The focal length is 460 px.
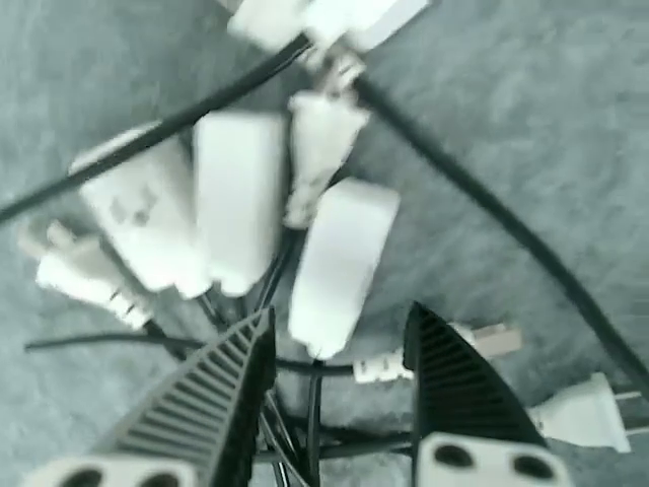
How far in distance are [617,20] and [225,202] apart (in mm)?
125

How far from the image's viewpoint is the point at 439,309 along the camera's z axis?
16.2 centimetres

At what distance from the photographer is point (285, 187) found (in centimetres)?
15.3

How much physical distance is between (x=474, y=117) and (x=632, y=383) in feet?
0.346

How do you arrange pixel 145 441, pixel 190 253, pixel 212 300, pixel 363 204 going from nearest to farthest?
pixel 145 441
pixel 363 204
pixel 190 253
pixel 212 300

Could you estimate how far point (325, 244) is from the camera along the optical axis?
0.134 meters

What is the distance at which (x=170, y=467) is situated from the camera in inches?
2.83

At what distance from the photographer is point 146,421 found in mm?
84

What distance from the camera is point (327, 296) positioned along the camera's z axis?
5.48 inches

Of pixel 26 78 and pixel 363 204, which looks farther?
pixel 26 78

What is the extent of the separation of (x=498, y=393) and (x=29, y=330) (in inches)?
7.60

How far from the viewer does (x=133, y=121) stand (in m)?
0.165

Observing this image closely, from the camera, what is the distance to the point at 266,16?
137mm

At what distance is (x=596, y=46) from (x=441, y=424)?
0.119m

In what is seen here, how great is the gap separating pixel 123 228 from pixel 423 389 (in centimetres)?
11.2

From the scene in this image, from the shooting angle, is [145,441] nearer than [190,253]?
Yes

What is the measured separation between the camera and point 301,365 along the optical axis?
0.173 metres

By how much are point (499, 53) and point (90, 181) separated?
13.4 cm

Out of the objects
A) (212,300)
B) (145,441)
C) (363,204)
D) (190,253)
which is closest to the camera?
(145,441)

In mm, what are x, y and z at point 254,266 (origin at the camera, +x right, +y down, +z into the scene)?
(-22, 7, 143)

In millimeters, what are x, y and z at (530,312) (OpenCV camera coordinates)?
(71, 23, 157)

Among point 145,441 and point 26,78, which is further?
point 26,78

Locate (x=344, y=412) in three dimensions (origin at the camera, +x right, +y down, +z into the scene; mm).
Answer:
(8, 66, 179)
